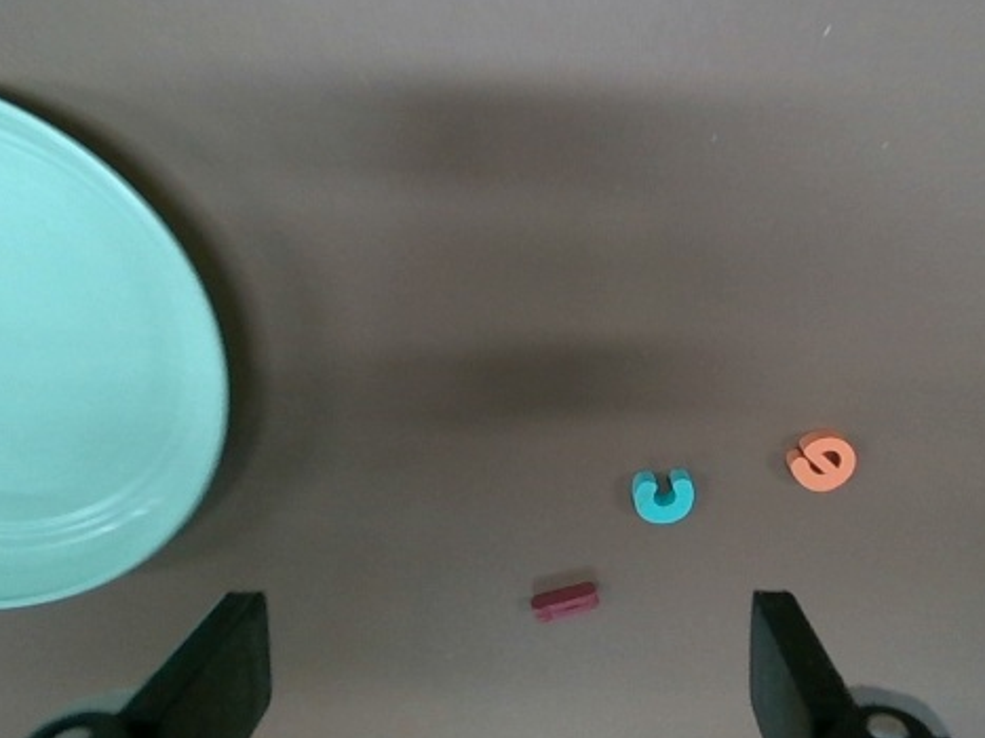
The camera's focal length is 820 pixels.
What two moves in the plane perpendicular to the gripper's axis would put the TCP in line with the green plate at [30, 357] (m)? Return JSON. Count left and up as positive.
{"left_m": 0.183, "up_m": 0.030}
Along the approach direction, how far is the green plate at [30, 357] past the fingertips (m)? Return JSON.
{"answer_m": 0.132}
